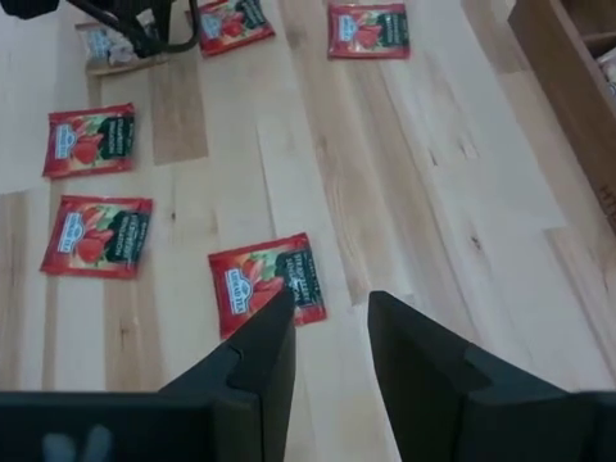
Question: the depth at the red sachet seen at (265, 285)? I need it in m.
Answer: 0.298m

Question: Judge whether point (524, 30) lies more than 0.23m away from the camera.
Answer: yes

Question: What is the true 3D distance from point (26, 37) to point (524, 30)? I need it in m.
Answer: 0.475m

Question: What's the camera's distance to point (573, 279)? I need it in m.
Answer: 0.304m

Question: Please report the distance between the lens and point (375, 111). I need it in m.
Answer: 0.363m

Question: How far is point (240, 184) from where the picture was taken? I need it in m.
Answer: 0.335m

